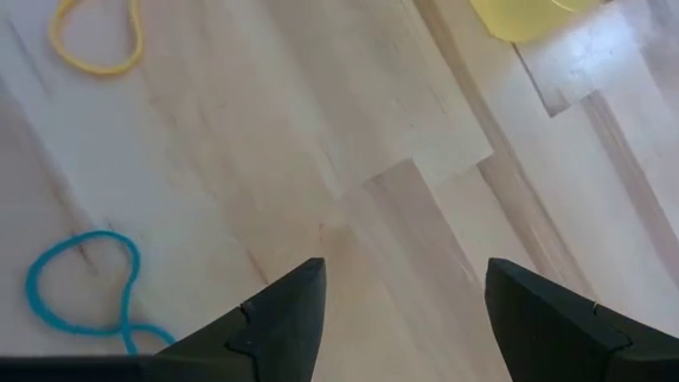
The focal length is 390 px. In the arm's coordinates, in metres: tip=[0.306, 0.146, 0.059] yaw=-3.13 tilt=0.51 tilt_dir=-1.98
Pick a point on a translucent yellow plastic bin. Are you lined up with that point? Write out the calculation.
Translucent yellow plastic bin: at (519, 19)
Spot straight below the gripper: (365, 269)
Error right in the picture ≈ 0.075 m
Error up in the picture ≈ 0.125 m
Picture right, in the arm's axes = (cos(yaw), sin(yaw)) = (cos(-3.13), sin(-3.13)) = (-1.000, -0.012)
Picture up, in the arm's axes = (-sin(yaw), cos(yaw)) = (0.012, -1.000)
Move = error right × picture right + error up × picture up = 0.075 × (-1.000, -0.012) + 0.125 × (0.012, -1.000) = (-0.073, -0.126) m
Goal = tip + move = (0.306, 0.146) + (-0.073, -0.126) = (0.233, 0.020) m
Distance to move = √((-0.073)² + (-0.126)²) = 0.146 m
Lined up (within 0.02 m)? 0.146 ≥ 0.02, so no
